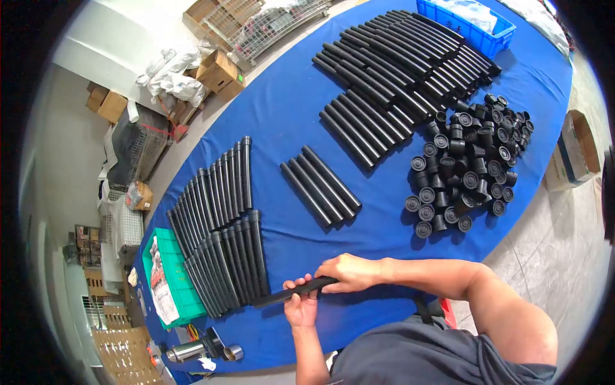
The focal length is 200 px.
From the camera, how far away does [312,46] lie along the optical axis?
603mm

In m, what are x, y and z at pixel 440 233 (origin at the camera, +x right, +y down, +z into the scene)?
(0.259, 0.082, 0.356)

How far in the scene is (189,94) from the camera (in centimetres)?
160.7

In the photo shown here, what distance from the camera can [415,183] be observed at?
0.40 m

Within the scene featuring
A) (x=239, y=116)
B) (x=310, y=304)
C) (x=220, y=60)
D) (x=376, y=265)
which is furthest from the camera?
(x=220, y=60)

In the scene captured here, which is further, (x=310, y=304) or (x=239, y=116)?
(x=239, y=116)

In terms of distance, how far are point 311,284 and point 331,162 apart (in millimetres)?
299

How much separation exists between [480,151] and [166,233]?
1048mm

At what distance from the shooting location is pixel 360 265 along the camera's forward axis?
14.17 inches

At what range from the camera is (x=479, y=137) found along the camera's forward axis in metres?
0.30

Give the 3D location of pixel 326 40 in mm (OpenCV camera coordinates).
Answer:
(31, -600, 589)

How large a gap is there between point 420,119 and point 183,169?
98.9 centimetres

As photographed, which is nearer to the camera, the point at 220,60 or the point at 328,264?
the point at 328,264

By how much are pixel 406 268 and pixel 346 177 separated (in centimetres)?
25.2

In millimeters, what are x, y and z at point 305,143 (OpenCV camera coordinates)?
(-36, -144, 531)

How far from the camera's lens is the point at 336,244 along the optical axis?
1.487 feet

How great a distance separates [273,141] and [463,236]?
577mm

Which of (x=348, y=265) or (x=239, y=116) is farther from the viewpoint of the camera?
(x=239, y=116)

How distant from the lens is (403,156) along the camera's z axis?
1.401 ft

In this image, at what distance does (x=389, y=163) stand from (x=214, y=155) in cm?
64.4

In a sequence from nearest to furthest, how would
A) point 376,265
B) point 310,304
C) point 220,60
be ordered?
1. point 376,265
2. point 310,304
3. point 220,60

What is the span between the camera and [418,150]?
1.370ft

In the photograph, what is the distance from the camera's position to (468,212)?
320mm
